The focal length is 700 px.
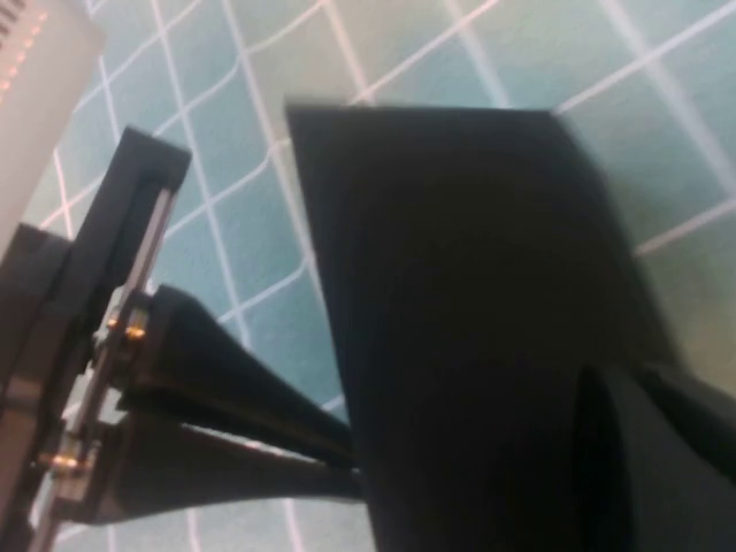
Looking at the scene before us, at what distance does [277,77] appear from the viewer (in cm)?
29.3

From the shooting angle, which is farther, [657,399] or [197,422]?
[197,422]

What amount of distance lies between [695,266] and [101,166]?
0.27 m

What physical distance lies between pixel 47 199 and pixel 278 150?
14.9cm

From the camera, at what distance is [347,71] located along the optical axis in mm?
272

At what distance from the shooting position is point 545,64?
226 millimetres

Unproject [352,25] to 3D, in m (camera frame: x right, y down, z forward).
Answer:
(-0.005, -0.105, 0.277)

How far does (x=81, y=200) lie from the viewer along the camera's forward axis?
0.34m

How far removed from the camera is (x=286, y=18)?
299 mm

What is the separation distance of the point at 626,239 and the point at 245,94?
17.8 cm

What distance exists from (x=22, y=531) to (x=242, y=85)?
211 mm

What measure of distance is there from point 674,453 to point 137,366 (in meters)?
0.12

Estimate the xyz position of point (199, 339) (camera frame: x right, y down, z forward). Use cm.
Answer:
(-4.1, 1.2, 17.3)

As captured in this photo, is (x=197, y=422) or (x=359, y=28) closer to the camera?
(x=197, y=422)

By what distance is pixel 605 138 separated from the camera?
8.22 inches

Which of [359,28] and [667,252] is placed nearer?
[667,252]

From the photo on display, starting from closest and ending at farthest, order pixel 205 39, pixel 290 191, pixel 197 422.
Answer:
pixel 197 422, pixel 290 191, pixel 205 39

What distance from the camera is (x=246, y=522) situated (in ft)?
0.78

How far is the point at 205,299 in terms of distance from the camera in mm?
283

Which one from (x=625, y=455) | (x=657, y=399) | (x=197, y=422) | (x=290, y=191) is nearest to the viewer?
(x=625, y=455)

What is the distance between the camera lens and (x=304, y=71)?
285 mm

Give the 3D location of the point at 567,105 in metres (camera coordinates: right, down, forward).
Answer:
(0.063, -0.058, 0.218)

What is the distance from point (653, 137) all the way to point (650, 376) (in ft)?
0.38
